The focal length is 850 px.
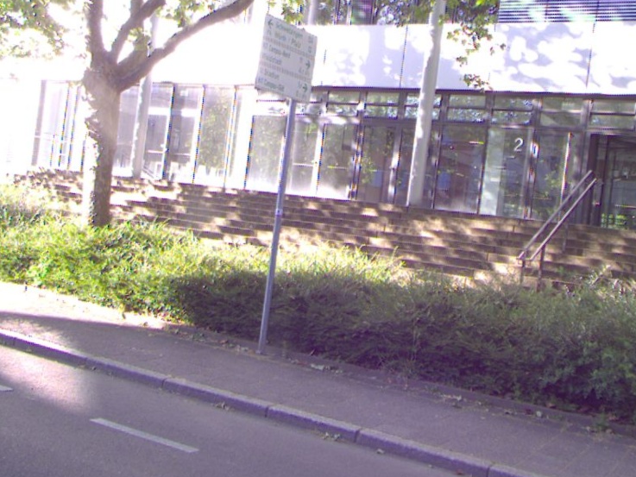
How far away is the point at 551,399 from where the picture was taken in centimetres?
817

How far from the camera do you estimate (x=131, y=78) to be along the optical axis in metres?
12.1

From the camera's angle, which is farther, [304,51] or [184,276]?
[184,276]

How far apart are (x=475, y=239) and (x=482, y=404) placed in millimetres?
8632

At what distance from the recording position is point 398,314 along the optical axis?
935 cm

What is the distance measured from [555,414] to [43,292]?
22.9 feet

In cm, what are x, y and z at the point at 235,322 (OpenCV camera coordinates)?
(-97, 94, 995)

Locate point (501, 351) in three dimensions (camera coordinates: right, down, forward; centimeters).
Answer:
(182, 108, 854)

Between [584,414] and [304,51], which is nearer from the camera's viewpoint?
[584,414]

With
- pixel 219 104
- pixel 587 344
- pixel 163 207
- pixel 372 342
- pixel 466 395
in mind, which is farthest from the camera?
pixel 219 104

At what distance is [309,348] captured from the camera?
955 cm

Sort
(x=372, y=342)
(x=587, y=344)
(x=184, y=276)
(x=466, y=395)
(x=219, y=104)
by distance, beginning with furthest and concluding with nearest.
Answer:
(x=219, y=104) > (x=184, y=276) > (x=372, y=342) > (x=466, y=395) > (x=587, y=344)

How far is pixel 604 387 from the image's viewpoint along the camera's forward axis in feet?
24.9

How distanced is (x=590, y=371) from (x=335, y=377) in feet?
8.29

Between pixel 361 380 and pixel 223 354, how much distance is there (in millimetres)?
1580

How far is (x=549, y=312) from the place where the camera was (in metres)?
9.05

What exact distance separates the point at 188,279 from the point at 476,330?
3.64 meters

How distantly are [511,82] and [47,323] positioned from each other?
1502 cm

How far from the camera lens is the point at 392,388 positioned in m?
8.65

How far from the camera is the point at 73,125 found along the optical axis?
29986mm

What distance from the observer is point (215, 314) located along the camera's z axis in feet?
33.4

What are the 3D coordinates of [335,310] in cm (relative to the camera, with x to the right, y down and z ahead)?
(20, 79, 969)

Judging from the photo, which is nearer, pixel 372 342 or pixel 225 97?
pixel 372 342
